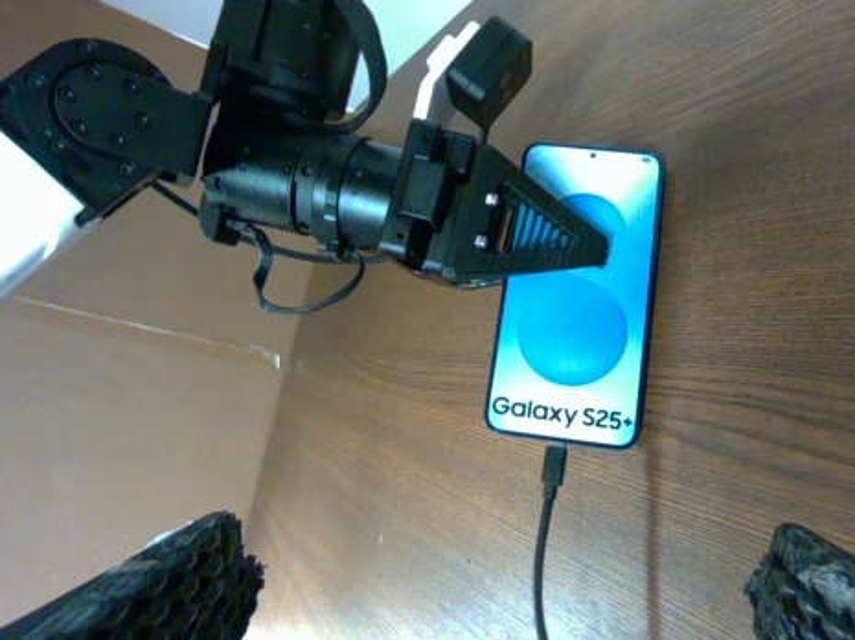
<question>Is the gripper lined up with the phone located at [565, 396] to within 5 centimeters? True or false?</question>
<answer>false</answer>
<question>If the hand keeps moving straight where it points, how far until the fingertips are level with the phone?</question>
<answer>18.4 centimeters</answer>
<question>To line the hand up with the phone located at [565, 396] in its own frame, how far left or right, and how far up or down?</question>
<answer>right: 2.6 centimeters / down: 8.2 centimeters</answer>
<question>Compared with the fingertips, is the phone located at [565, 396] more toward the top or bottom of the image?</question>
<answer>top</answer>
